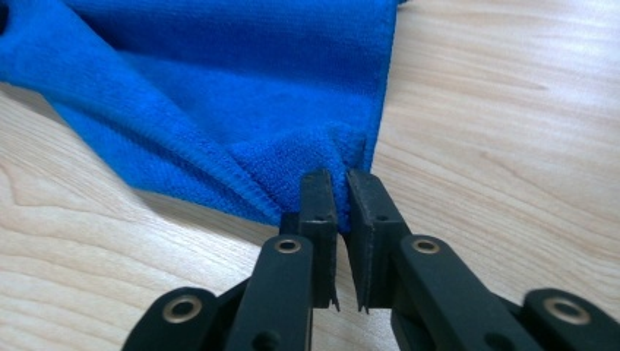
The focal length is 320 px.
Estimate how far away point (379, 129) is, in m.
0.158
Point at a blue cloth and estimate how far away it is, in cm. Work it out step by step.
Location: (218, 92)
Edges: (60, 114), (380, 114)
Size in pixels = 380 − 60 = 320 px
Real size ≈ 16.6 cm
Depth = focal length × real size / size in pixels = 320 × 16.6 / 320 = 16.6 cm
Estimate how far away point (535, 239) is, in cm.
12.5
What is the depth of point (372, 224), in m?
0.075
